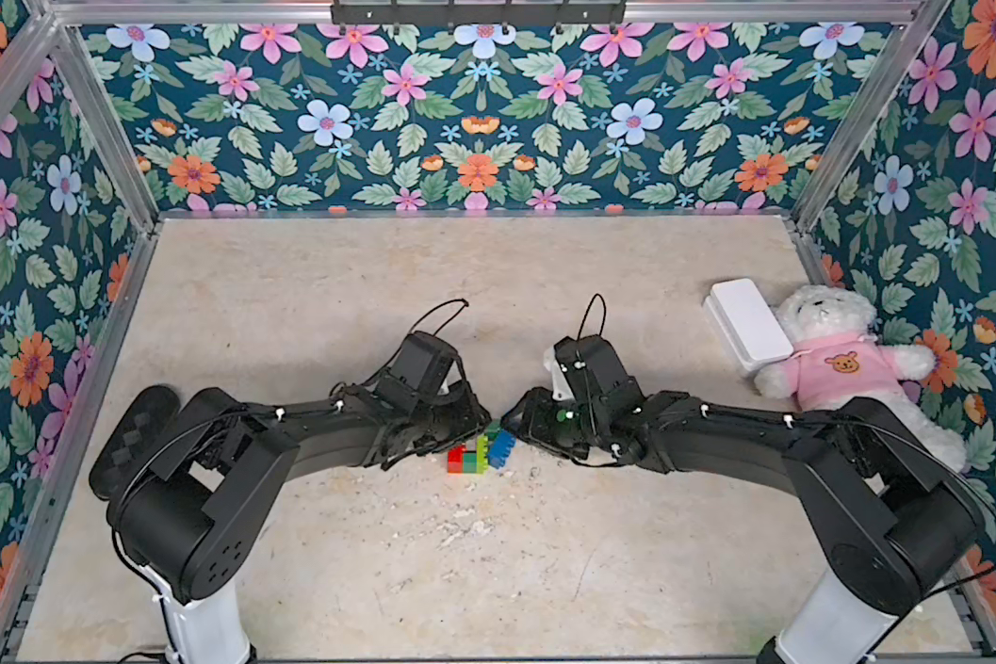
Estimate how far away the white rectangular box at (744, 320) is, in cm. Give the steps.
True span ≈ 13.9 cm
Opposite edges: (720, 280), (768, 361)
Apparent span = √((768 − 720)² + (361 − 280)²) = 94 px
Focal length ≈ 690 px
Distance = focal length × true span / apparent span = 690 × 13.9 / 94 = 102.0 cm
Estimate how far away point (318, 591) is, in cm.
83.7
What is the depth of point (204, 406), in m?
0.524
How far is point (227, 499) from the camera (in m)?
0.487
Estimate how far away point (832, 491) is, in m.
0.481
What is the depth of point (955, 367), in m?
0.922
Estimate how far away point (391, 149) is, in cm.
115.8
